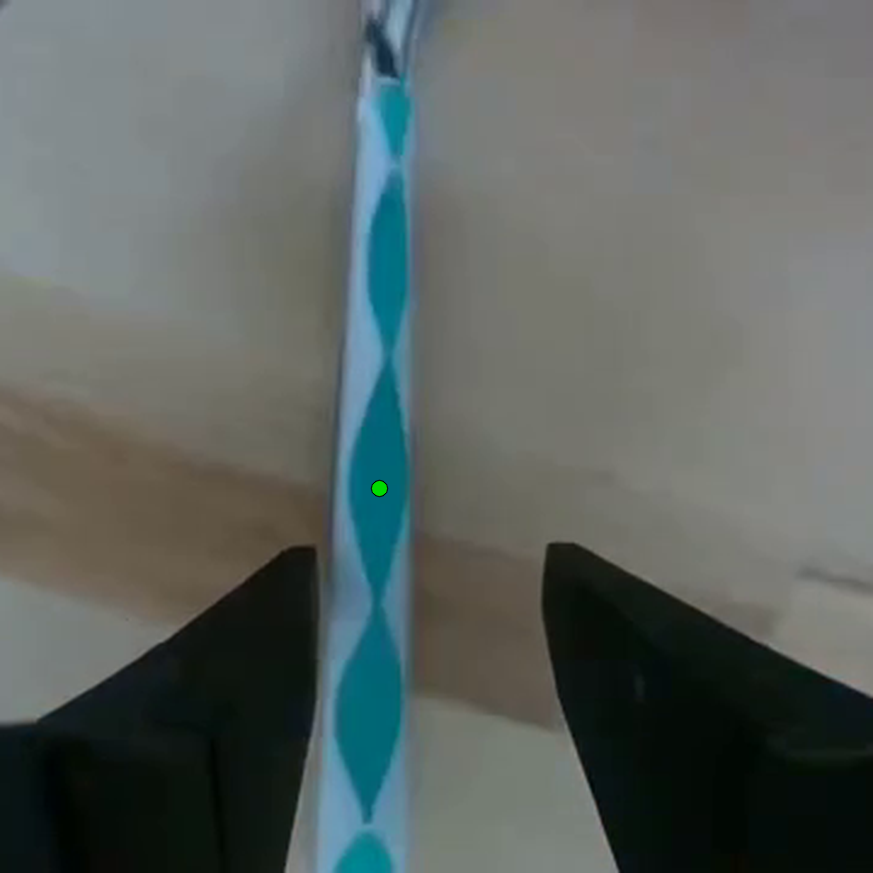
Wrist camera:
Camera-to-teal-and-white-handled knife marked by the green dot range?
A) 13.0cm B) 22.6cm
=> A)
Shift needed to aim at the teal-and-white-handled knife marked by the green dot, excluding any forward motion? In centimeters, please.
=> Left: 0.8cm and up: 0.4cm.
